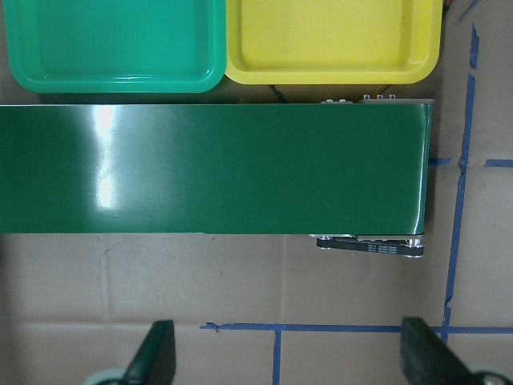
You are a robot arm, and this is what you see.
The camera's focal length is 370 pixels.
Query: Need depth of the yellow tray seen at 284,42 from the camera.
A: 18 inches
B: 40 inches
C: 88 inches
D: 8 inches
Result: A
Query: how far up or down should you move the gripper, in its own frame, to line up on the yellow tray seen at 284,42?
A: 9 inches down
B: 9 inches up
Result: B
